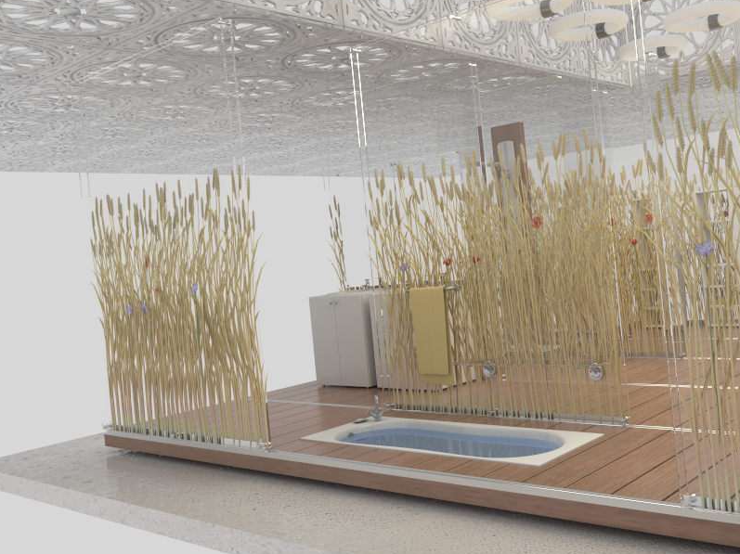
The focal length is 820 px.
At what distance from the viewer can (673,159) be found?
3149 mm

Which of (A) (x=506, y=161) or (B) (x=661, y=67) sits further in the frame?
(A) (x=506, y=161)

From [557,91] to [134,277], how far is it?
3.07 metres

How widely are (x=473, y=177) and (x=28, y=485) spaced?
359 cm

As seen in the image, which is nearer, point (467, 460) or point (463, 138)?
point (467, 460)

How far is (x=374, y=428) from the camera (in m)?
5.47

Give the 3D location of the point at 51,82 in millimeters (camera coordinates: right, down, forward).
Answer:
(-2634, -1613, 6719)

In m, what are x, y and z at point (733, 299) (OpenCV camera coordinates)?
(1.33, 0.08, 3.05)

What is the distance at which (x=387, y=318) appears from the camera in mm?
5827

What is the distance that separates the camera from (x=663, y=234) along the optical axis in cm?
320

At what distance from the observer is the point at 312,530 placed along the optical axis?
12.8 feet

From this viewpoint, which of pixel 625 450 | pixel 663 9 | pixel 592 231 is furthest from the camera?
pixel 592 231

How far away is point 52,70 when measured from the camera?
250 inches

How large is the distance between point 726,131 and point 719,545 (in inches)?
63.4

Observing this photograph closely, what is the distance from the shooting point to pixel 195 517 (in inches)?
169

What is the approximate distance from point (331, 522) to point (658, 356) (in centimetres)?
414

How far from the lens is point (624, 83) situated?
713 cm

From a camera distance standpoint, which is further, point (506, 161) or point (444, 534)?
point (506, 161)

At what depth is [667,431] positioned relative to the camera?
4.53 metres

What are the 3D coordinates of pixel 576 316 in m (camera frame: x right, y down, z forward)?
(1.21, 0.23, 4.85)

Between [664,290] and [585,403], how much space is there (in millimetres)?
1789

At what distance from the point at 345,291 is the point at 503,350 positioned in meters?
2.57

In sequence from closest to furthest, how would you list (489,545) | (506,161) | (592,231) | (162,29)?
(489,545) < (592,231) < (506,161) < (162,29)
